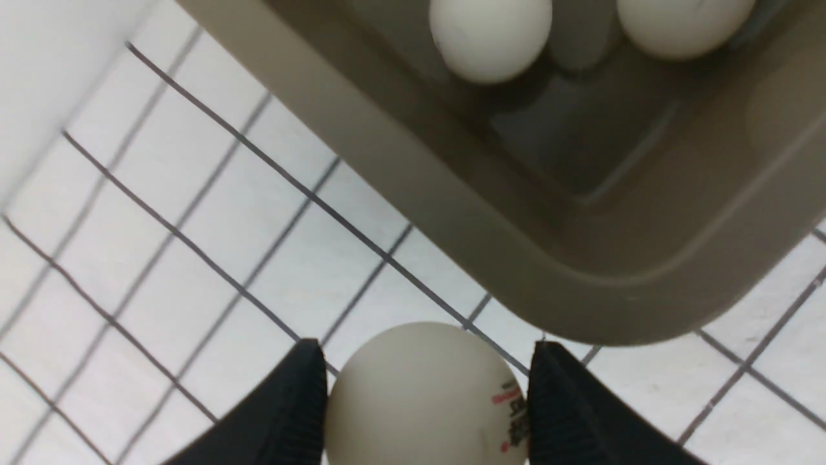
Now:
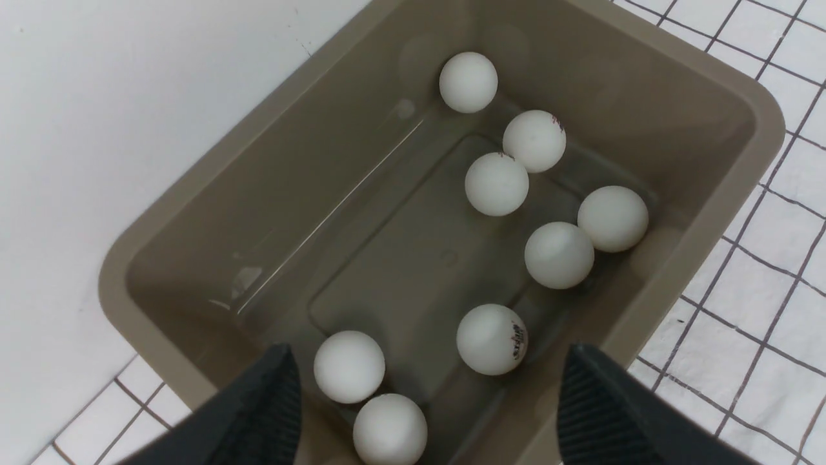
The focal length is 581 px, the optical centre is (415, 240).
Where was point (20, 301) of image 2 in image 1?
out of view
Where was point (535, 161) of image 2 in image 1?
out of view
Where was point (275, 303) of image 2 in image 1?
out of view
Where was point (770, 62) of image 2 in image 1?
out of view
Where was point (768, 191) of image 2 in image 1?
out of view
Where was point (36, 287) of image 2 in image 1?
out of view
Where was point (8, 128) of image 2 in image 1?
out of view
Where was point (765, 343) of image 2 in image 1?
out of view
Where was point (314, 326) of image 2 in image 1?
out of view
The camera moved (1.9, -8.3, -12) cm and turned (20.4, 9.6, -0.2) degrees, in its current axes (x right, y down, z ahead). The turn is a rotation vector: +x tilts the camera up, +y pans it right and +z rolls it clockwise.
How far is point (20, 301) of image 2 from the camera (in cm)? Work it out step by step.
Same point in image 1: out of view, so can't triangulate
Estimated depth ≈ 27.8 cm
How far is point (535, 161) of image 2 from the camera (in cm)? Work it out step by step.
Same point in image 1: out of view, so can't triangulate
Estimated depth ≈ 38.5 cm
